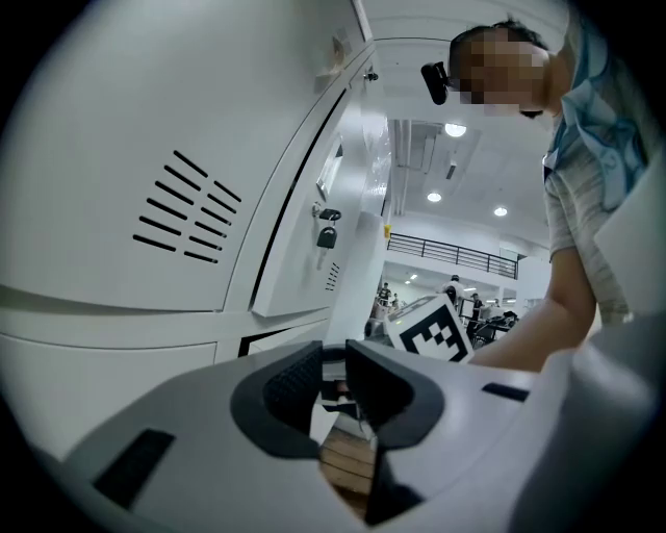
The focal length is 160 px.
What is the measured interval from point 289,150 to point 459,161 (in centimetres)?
554.4

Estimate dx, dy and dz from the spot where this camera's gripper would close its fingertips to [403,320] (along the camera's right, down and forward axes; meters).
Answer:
(0.048, -0.011, 0.005)

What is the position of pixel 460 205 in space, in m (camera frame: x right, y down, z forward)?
(4.764, -2.320, 4.717)

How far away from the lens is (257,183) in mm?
128

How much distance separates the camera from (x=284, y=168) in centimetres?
15.3

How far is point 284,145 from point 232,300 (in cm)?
17.0

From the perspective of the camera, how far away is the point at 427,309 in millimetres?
112

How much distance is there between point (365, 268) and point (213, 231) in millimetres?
441

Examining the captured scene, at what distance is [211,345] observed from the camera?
0.113 m

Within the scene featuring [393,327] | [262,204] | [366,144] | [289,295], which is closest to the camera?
[393,327]

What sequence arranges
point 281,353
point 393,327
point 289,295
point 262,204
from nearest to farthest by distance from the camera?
1. point 281,353
2. point 393,327
3. point 262,204
4. point 289,295

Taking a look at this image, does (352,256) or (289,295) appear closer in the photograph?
(289,295)

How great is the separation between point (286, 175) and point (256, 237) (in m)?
0.080

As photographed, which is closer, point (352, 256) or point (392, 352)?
point (392, 352)

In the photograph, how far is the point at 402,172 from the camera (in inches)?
170.97

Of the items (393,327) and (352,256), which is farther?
(352,256)

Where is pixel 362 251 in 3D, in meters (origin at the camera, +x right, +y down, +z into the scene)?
(0.096, -0.053, 0.510)

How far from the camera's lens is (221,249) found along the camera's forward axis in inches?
4.43

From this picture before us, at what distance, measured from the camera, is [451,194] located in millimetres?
4473

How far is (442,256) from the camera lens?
222.15 inches

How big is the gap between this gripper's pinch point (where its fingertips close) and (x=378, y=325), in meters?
0.068

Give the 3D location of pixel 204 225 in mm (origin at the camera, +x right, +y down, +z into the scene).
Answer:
(-94, -31, 93)

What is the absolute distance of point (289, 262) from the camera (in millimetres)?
178

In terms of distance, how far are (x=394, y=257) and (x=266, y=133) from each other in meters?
6.770

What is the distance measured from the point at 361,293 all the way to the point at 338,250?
0.201 metres

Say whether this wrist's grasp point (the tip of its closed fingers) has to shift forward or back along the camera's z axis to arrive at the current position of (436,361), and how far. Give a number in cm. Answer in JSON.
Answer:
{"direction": "back", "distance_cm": 4.6}

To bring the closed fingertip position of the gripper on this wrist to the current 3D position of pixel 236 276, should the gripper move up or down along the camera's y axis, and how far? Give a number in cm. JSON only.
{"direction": "up", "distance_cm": 4.5}
